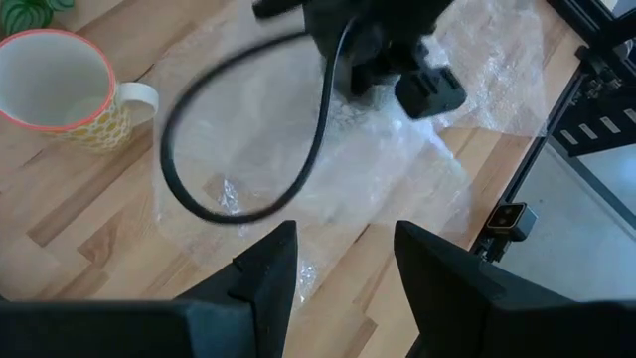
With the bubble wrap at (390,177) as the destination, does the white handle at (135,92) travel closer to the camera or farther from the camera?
farther

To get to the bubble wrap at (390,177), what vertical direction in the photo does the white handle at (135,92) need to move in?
down

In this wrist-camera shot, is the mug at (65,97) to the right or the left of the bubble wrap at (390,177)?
left

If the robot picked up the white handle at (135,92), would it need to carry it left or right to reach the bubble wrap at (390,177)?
right

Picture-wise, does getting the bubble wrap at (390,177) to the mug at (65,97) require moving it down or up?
up

